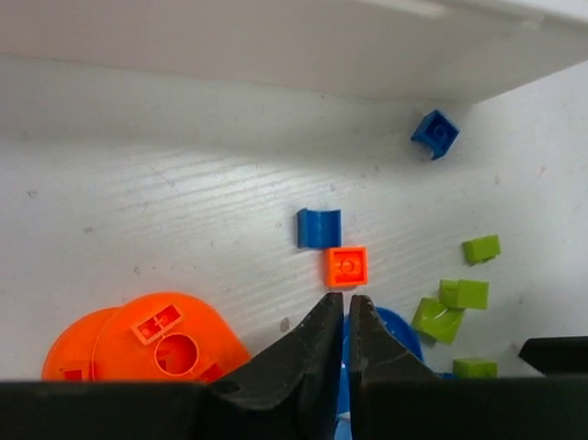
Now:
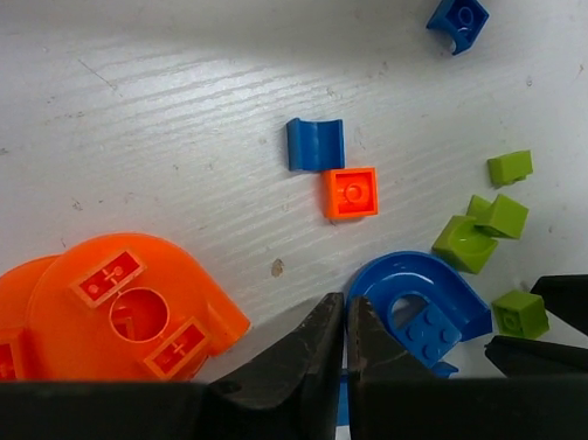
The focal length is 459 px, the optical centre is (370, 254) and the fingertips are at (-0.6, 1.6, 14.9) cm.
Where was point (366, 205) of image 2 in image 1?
[358, 277]
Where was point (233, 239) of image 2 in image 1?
[251, 300]
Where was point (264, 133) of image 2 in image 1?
[280, 219]
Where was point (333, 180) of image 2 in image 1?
[332, 256]
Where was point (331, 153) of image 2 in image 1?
[331, 235]
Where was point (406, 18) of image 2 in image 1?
[394, 133]
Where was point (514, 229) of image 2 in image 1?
[482, 301]
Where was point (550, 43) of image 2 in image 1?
[513, 151]
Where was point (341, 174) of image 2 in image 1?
[339, 251]
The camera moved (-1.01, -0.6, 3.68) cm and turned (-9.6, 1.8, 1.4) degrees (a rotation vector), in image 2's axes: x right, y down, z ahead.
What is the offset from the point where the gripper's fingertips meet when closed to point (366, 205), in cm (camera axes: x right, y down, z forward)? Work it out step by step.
Match in image 1: (358, 277)
Lens distortion: small
Corrected for the turn = (358, 277) rotated by (9.6, -1.8, -1.4) degrees = (343, 200)
Parallax in x = 343 - 366 = -23 px
Pixels from centre = 343 - 370 = -27 px
Depth = (focal length · move right - pixels from centre · move ahead) / parallax = (459 · (-1.01) - (-27) · 3.68) / (-23) = (-463.59 - (-99.36)) / (-23) = -364.23 / (-23) = 15.8 cm
Right of the camera = (x - centre x) · depth / focal length = (366 - 370) · 15.8 / 459 = -0.1 cm
Down from the camera = (y - centre y) · depth / focal length = (205 - 254) · 15.8 / 459 = -1.7 cm
From the fingertips = (right, down, depth) - fingertips = (-0.1, -1.7, 15.8) - (-0.6, 1.6, 14.9) = (0.5, -3.3, 0.9) cm
Would closing now pinch that exact spot? no
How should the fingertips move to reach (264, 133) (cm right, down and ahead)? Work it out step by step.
Match in image 1: (280, 219)
Lens distortion: small
Corrected for the turn = (280, 219) rotated by (9.6, -1.8, -1.4) degrees = (260, 142)
Parallax in y = 142 - 133 = 9 px, too small to triangulate
Depth by eye ≈ 14.3 cm
Right of the camera = (x - centre x) · depth / focal length = (264 - 370) · 14.3 / 459 = -3.3 cm
Down from the camera = (y - centre y) · depth / focal length = (133 - 254) · 14.3 / 459 = -3.8 cm
From the fingertips = (right, down, depth) - fingertips = (-3.3, -3.8, 14.3) - (-0.6, 1.6, 14.9) = (-2.7, -5.4, -0.6) cm
Would closing now pinch that exact spot? no
